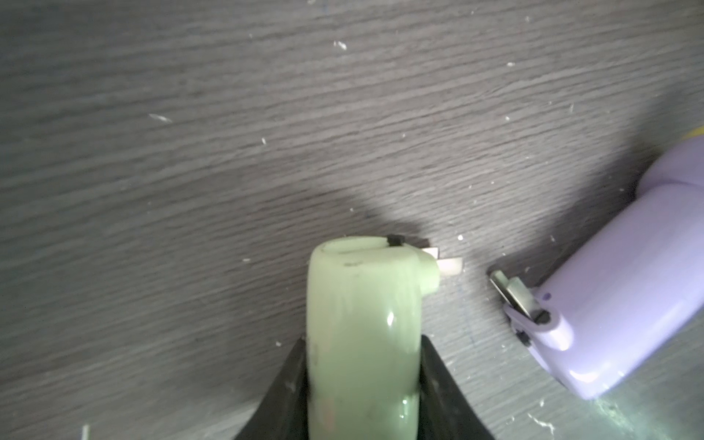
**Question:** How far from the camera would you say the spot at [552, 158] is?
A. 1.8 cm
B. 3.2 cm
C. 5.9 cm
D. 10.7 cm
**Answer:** D

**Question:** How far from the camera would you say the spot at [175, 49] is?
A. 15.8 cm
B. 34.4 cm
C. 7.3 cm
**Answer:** C

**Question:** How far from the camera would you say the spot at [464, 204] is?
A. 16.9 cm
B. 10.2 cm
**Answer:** B

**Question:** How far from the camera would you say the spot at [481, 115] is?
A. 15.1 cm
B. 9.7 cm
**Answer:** B

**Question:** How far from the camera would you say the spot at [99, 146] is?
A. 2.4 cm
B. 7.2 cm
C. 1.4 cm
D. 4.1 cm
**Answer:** B

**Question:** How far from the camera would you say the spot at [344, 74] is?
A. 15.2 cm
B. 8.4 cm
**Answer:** B

